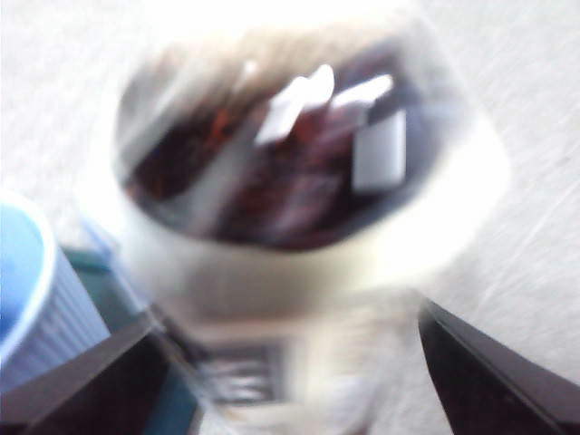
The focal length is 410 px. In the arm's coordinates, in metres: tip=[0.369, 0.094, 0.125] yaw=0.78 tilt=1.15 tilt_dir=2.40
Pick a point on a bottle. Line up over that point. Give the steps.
Bottle: at (300, 180)
Spot straight below the gripper: (318, 423)
Offset right in the image ≈ -0.006 m
Offset up in the image ≈ 0.156 m
Image right, in the arm's axes = (cos(yaw), sin(yaw)) = (cos(0.78), sin(0.78)) = (0.711, 0.703)
Image up, in the arm's axes = (-sin(yaw), cos(yaw)) = (-0.703, 0.711)
Move = offset right × image right + offset up × image up = -0.006 × (0.711, 0.703) + 0.156 × (-0.703, 0.711) = (-0.114, 0.107) m
Goal = tip + move = (0.369, 0.094) + (-0.114, 0.107) = (0.255, 0.201) m
Distance to move = √((-0.114)² + 0.107²) = 0.156 m
Lined up before the move (within 0.02 m)? 0.156 ≥ 0.02, so no
